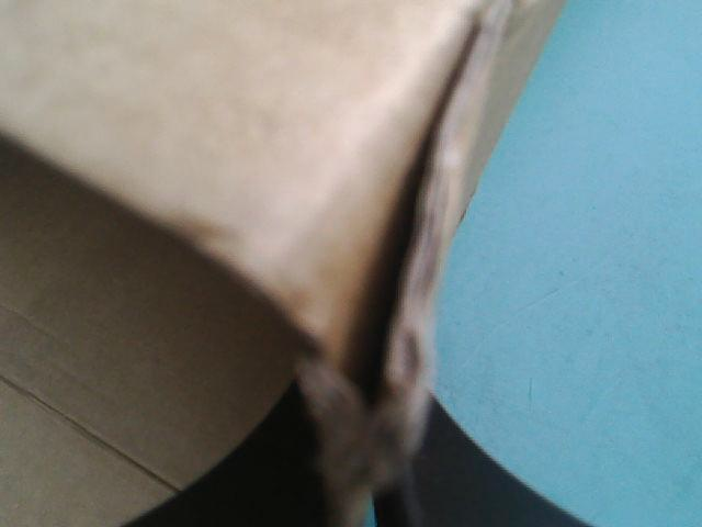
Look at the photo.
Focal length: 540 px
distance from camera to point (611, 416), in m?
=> Roughly 0.210 metres
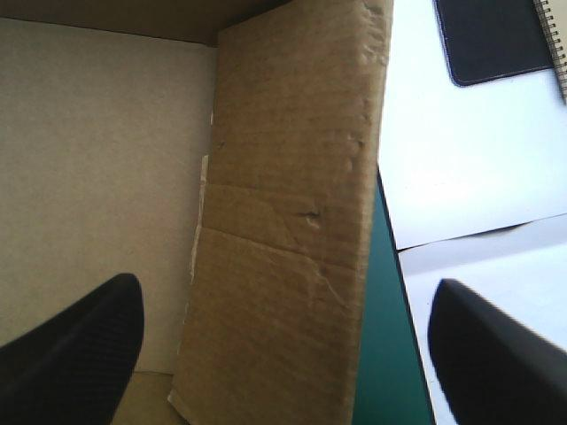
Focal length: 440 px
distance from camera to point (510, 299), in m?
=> Roughly 0.287 metres
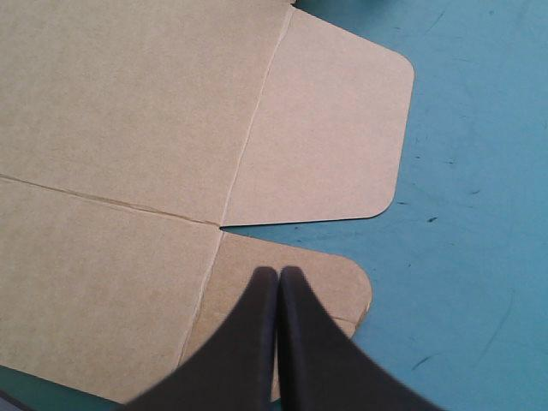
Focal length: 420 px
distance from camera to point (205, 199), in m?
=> Roughly 0.252 metres
